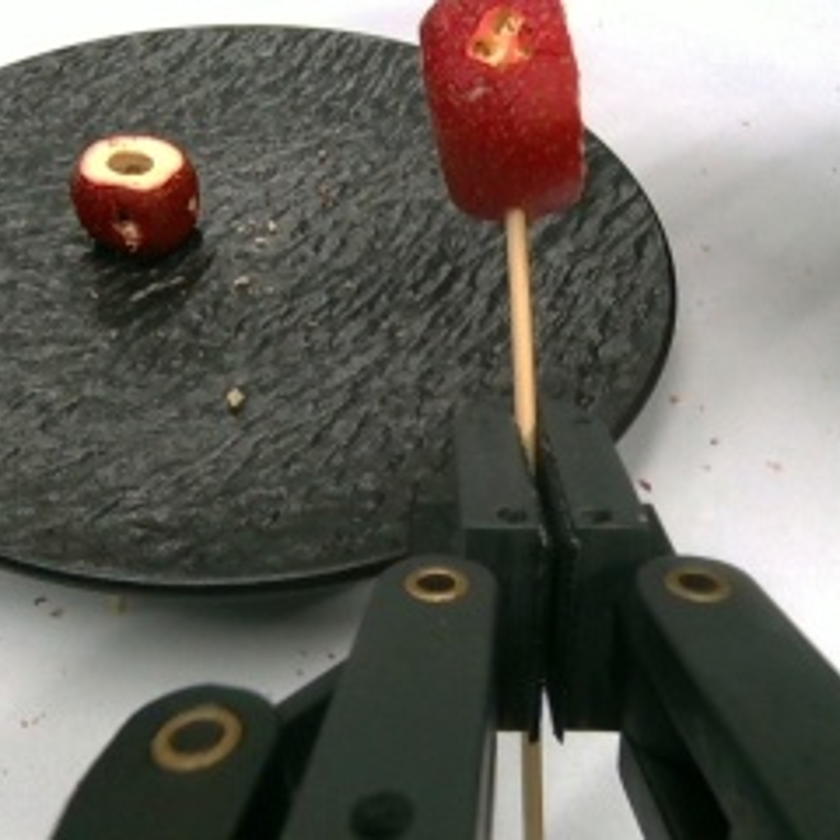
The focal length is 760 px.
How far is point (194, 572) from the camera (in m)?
0.127
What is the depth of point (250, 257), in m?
0.201
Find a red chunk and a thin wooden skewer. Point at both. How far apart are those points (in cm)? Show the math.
Red chunk: pixel (498, 43), depth: about 9.6 cm
Thin wooden skewer: pixel (523, 428), depth: about 10.2 cm
Gap across the image: about 4.9 cm
Depth gap = 10.2 - 9.6 = 0.6 cm
Straight-line distance = sqrt(gap across the image^2 + depth gap^2) = sqrt(4.9^2 + 0.6^2) = 4.9 cm
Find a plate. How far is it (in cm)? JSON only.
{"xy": [8, 365], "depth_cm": 16.3}
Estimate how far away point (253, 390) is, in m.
0.170
